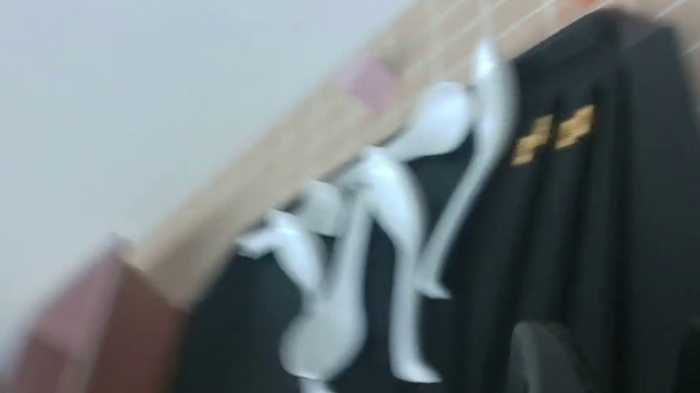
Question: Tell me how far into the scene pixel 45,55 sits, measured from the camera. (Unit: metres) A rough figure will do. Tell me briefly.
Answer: The z-distance from the camera to pixel 45,55 is 0.66 m.

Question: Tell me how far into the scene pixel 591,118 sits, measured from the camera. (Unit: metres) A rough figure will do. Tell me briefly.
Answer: The z-distance from the camera to pixel 591,118 is 0.37 m.

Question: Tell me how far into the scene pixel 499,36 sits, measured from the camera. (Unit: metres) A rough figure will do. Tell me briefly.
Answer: The z-distance from the camera to pixel 499,36 is 0.48 m.

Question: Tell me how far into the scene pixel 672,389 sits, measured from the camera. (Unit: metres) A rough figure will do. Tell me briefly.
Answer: The z-distance from the camera to pixel 672,389 is 0.11 m.

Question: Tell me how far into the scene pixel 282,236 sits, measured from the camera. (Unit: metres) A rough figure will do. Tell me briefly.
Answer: The z-distance from the camera to pixel 282,236 is 0.49 m.

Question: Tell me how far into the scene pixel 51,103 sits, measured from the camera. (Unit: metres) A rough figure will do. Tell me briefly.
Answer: The z-distance from the camera to pixel 51,103 is 0.70 m.

